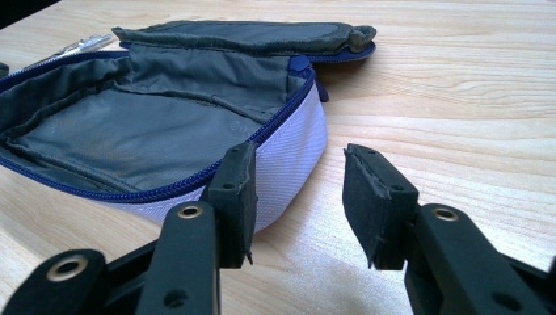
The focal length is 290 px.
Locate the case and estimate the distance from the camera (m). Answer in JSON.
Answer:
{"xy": [164, 131], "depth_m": 0.188}

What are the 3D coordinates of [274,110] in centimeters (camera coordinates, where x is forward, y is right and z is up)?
(18.2, -0.2, 2.9)

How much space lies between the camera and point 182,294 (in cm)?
4.9

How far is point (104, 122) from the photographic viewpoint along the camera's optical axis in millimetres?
205

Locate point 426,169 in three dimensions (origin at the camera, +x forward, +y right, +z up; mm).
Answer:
(148, 78, -7)

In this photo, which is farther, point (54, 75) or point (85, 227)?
point (54, 75)

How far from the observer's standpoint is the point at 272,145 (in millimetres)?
102

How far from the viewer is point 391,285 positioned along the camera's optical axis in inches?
4.49

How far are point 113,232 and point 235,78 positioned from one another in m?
0.12

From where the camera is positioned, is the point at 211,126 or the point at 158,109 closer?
the point at 211,126

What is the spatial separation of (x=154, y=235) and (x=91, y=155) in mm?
80

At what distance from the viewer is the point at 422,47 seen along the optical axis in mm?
223

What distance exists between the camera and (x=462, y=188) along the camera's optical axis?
0.14 m

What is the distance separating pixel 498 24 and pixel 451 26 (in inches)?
1.34

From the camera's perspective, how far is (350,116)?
7.23 inches

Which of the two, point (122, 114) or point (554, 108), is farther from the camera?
point (122, 114)

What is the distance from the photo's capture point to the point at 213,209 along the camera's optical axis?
0.07 metres

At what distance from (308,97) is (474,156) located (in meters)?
0.09
